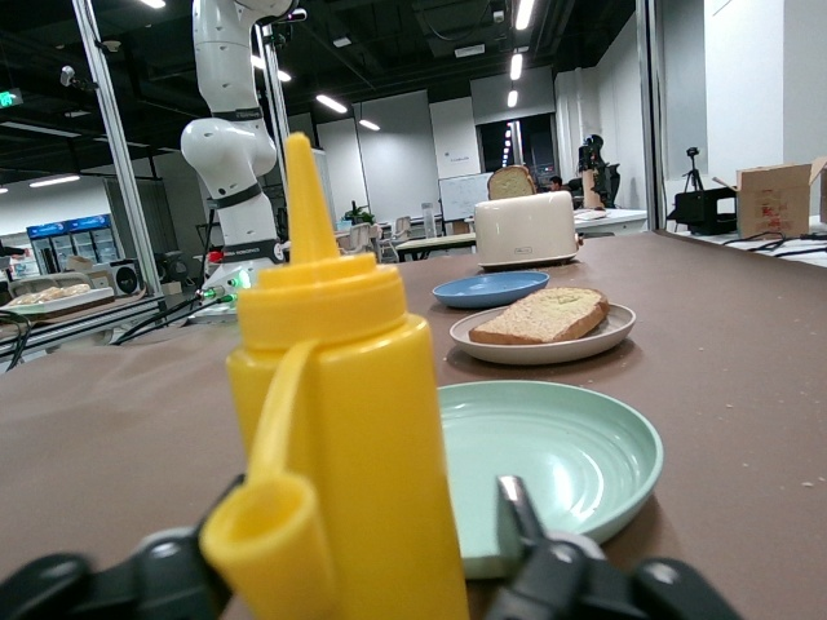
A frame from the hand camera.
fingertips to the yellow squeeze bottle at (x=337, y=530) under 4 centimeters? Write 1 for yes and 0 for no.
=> 0
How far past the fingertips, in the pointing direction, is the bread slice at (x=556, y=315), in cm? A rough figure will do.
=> 39 centimeters
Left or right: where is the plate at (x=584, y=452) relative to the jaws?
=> Right
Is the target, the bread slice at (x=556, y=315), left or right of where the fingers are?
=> Right
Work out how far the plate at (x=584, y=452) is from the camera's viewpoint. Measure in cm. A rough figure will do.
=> 30 centimeters
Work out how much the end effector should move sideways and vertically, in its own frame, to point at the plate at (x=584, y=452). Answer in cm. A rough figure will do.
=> Right by 11 centimeters, down by 4 centimeters
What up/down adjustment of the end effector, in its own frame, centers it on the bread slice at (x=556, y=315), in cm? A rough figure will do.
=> Up by 1 centimeter
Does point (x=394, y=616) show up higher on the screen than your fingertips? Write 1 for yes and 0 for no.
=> 0
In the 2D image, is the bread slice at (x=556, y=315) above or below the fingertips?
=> Above
